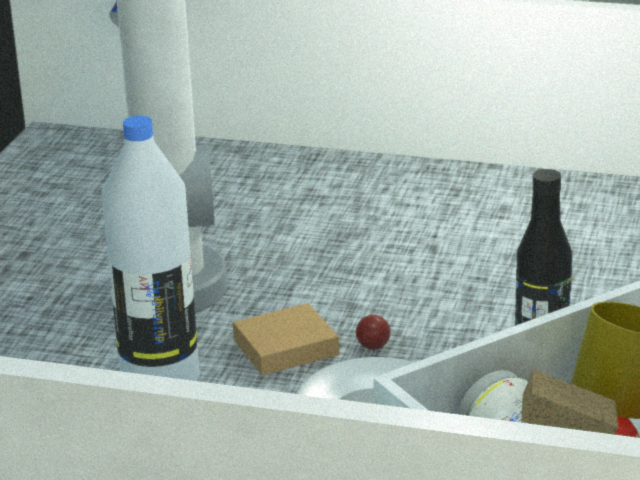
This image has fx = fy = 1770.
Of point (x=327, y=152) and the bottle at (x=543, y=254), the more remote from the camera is point (x=327, y=152).
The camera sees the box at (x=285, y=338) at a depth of 1.99 meters.
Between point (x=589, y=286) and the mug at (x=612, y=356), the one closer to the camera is the mug at (x=612, y=356).
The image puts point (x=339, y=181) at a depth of 2.39 meters.
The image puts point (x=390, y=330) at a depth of 2.00 meters.
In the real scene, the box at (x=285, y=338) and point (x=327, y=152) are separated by 0.54 meters, point to point.
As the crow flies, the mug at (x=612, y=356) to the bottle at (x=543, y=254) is 0.19 meters.
